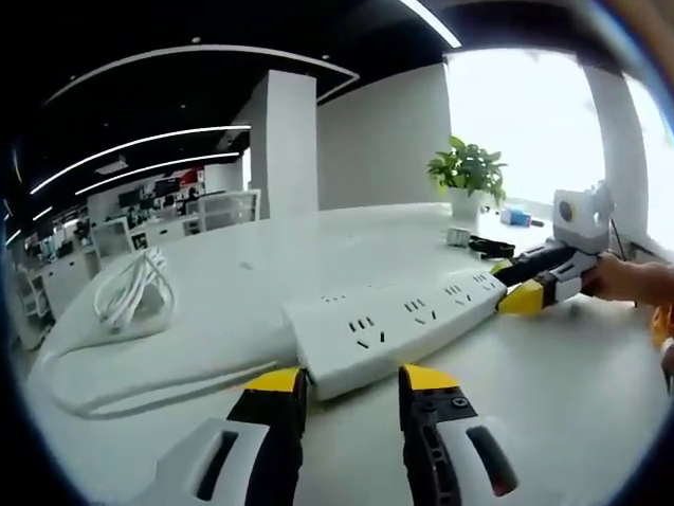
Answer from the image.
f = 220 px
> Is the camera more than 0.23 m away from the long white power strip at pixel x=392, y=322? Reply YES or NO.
NO
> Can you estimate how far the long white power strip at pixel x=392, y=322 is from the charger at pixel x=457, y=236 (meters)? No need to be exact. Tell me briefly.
About 0.34 m apart.
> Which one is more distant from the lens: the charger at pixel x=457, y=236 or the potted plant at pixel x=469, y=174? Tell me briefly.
My answer is the potted plant.
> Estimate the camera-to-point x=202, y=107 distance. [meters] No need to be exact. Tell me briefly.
Point x=202, y=107 sits about 2.73 m away.
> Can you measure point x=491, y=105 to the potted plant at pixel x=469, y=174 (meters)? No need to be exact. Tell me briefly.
1.73 m or so.
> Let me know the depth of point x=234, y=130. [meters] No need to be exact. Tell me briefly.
4.22 m.
